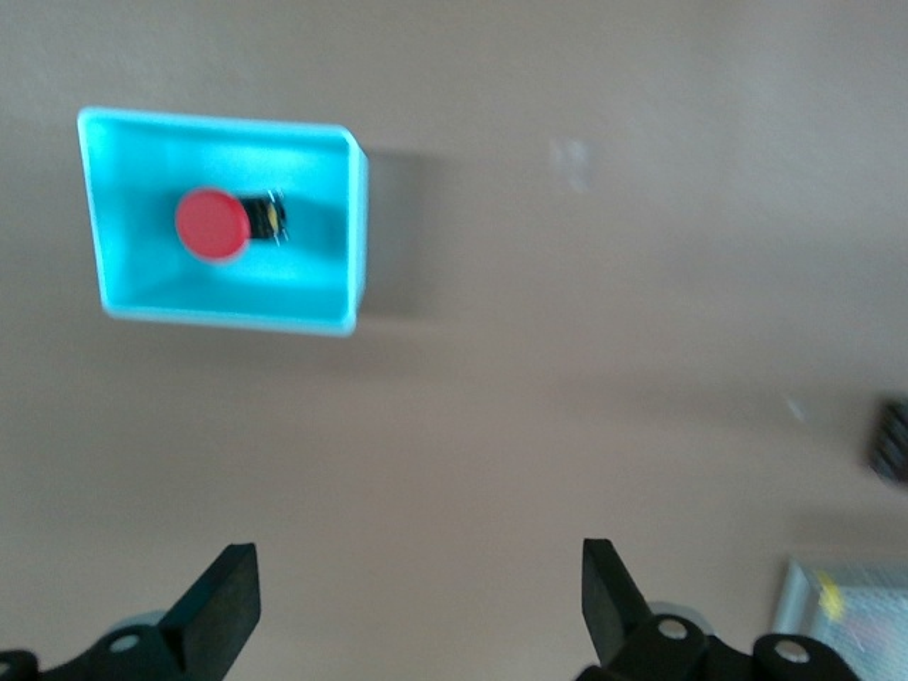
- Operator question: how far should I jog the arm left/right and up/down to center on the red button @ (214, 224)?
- 0.115 meters to the left, then 0.114 meters up
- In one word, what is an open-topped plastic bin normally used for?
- Storage
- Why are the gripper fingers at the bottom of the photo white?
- The gripper fingers are actually black, not white.
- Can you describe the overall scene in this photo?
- A bright blue rectangular container holding a round red object with a black part attached sits on a plain greyish-beige surface. Two black gripper fingers reach in from the bottom edge. At the right edge are a dark object and, below it, a pale box-like object with a yellow mark, both partly out of view.
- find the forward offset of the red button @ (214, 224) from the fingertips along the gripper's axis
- 0.128 meters
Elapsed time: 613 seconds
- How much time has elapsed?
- 613 seconds
